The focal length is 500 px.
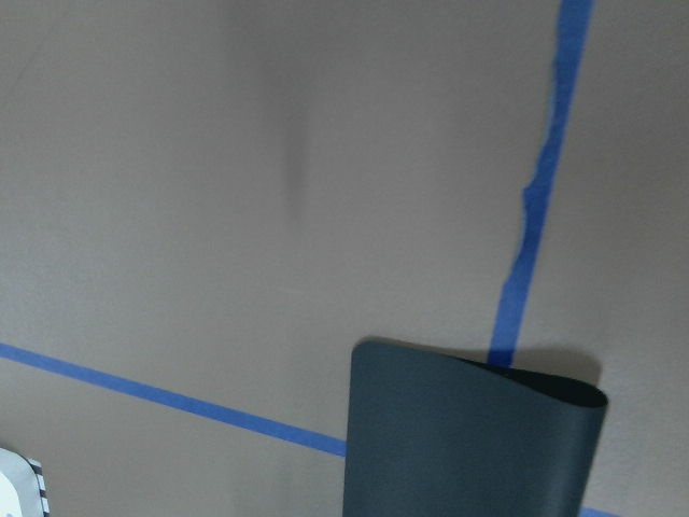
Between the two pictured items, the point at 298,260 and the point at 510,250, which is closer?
the point at 510,250

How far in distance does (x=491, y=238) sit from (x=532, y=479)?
3.94 inches

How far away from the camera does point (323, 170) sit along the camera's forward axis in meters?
0.203

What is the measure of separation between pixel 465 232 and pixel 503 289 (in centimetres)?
2.8

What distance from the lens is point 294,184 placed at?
0.209 metres

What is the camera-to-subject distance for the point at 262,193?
0.703 feet

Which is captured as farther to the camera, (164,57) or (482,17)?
(164,57)

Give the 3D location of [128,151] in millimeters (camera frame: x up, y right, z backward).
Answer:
(48, -99, -227)

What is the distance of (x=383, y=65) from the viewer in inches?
7.25

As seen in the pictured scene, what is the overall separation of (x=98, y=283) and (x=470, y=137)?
0.646ft

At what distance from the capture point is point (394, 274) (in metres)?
0.209

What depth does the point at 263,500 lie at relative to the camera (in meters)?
0.267

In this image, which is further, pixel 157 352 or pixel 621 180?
pixel 157 352

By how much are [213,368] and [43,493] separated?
0.568ft

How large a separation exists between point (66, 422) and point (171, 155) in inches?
7.25

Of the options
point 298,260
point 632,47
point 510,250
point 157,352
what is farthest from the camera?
point 157,352

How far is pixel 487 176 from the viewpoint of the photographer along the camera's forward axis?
18.6 centimetres

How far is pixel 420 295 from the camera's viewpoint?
20.8cm

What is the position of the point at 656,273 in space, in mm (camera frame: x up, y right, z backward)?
(-6, 113, -180)

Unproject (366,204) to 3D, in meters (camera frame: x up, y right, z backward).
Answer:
(0.021, 0.009, -0.203)

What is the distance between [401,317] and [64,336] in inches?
7.51

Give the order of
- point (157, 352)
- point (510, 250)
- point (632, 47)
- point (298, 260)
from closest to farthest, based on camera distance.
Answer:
point (632, 47)
point (510, 250)
point (298, 260)
point (157, 352)

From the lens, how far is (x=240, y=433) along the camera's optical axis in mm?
259
